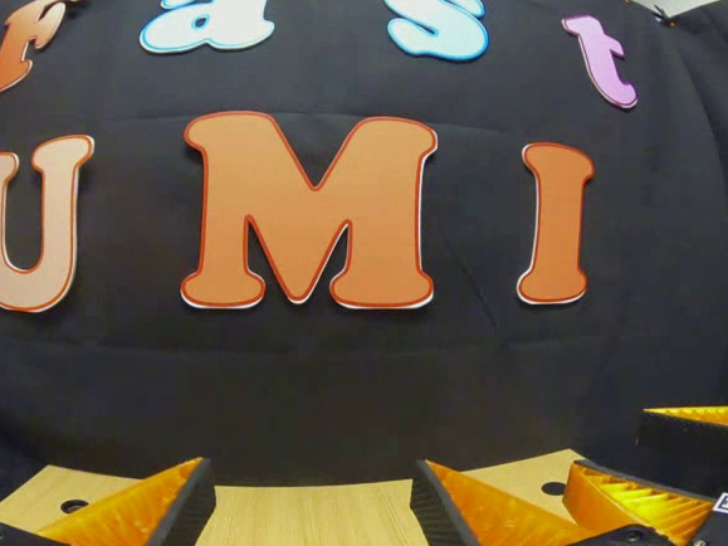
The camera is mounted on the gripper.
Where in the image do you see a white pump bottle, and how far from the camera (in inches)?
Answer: White pump bottle not visible.
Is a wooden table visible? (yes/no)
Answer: Yes.
